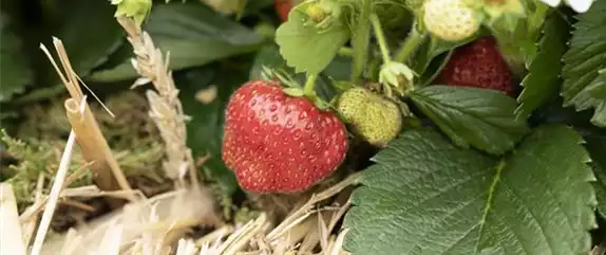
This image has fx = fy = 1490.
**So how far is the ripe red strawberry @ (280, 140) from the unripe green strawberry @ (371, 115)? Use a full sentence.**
Measured in 3D, the distance from the ripe red strawberry @ (280, 140) to the unripe green strawberry @ (371, 115) is 3.2 cm.

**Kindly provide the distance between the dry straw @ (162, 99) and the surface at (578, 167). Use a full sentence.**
The actual distance between the dry straw @ (162, 99) and the surface at (578, 167) is close to 14.2 cm.

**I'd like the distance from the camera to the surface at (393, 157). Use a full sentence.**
The distance between the lens and the surface at (393, 157) is 48.6 cm.

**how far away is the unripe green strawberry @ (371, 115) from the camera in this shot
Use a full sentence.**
The scene depth at the unripe green strawberry @ (371, 115) is 48.2 cm.

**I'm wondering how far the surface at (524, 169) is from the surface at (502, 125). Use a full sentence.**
Measured in 3D, the distance from the surface at (502, 125) to the surface at (524, 169) is 1.8 cm.

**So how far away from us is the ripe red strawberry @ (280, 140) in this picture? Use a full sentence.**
Seen from the camera, the ripe red strawberry @ (280, 140) lies at a depth of 47.3 cm.

